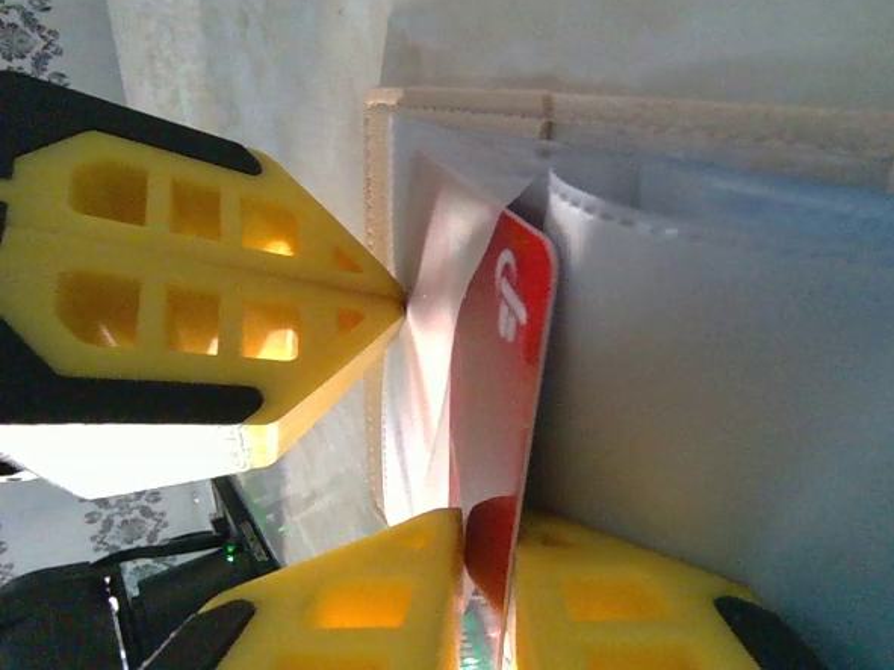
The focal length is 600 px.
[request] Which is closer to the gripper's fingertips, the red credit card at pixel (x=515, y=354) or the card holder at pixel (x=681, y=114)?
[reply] the red credit card
